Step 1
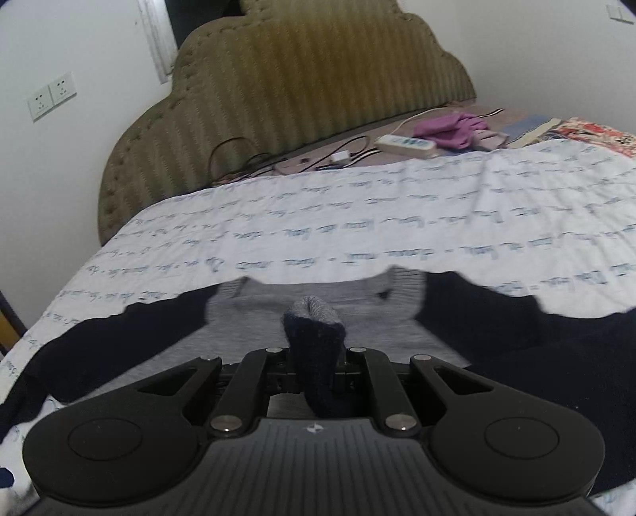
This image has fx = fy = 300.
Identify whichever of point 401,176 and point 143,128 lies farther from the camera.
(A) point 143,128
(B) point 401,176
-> (A) point 143,128
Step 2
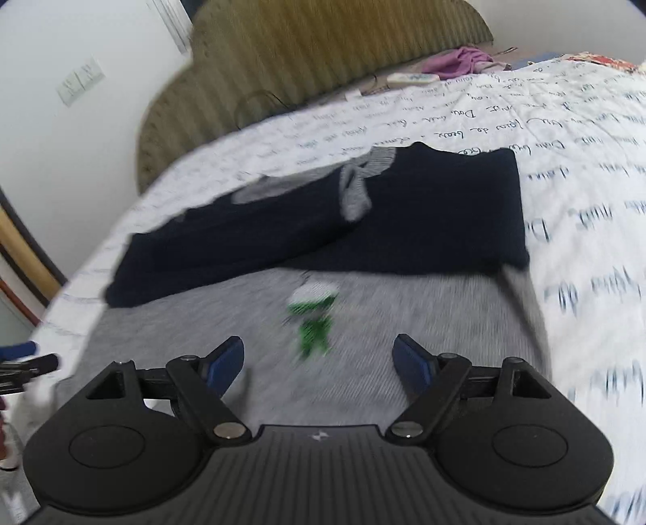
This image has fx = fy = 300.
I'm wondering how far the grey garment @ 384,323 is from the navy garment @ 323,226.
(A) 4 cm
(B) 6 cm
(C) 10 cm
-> (C) 10 cm
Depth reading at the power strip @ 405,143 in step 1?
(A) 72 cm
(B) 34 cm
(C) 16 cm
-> (A) 72 cm
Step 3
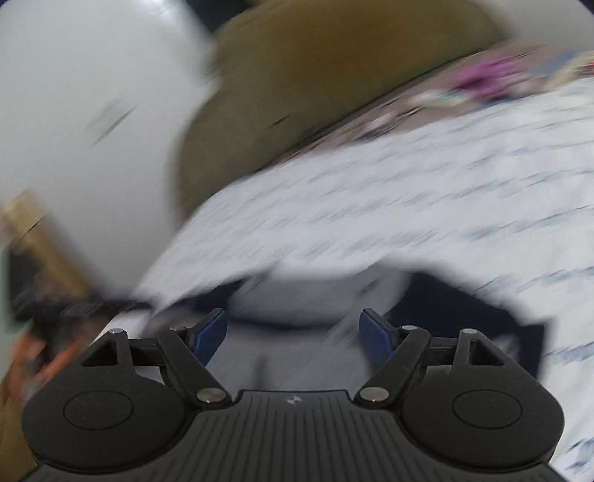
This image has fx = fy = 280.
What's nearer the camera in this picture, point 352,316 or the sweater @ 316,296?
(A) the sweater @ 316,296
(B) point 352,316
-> (B) point 352,316
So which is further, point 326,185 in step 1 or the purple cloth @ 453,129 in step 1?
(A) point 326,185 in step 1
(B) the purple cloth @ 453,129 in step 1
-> (B) the purple cloth @ 453,129 in step 1
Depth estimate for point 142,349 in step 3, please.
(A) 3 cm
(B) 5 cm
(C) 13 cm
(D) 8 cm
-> (D) 8 cm
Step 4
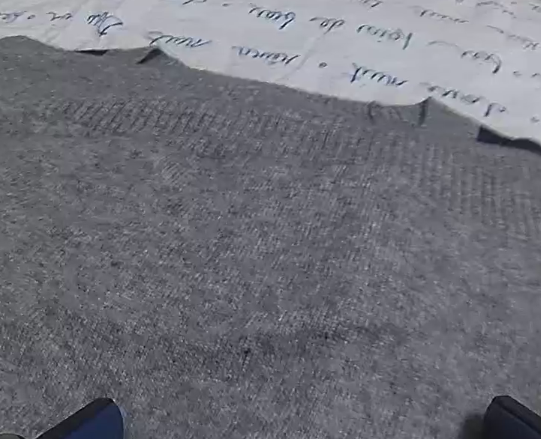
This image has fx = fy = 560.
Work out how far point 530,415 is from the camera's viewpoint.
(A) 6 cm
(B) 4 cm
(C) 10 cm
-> (C) 10 cm
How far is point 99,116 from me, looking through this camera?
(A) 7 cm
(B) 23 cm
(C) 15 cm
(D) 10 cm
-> (B) 23 cm
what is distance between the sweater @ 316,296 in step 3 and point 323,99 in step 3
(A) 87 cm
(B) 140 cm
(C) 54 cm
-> (A) 87 cm
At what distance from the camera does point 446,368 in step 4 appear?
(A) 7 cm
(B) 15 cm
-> (B) 15 cm
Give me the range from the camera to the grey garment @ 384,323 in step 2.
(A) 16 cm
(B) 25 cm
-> (A) 16 cm
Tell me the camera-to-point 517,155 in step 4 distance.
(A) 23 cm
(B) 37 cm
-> (A) 23 cm
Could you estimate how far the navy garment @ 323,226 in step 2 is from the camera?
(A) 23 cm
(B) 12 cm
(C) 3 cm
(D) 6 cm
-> (A) 23 cm
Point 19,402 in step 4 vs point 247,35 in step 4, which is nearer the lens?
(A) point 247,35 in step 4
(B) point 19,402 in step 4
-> (B) point 19,402 in step 4
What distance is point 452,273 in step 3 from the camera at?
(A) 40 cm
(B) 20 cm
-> (B) 20 cm
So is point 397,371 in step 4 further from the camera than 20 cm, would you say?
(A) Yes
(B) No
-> (B) No
